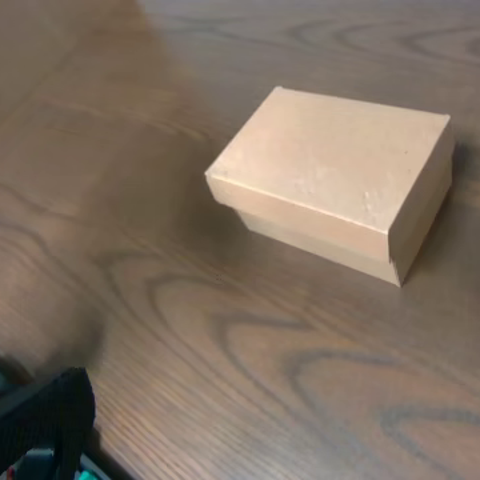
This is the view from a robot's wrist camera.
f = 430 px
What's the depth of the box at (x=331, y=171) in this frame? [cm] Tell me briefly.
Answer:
About 38.2cm.
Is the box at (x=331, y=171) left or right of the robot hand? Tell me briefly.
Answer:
Right for the box at (x=331, y=171).
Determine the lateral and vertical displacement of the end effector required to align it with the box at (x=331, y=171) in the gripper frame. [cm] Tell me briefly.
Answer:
Move the gripper 3.4cm to the right and 3.4cm down.
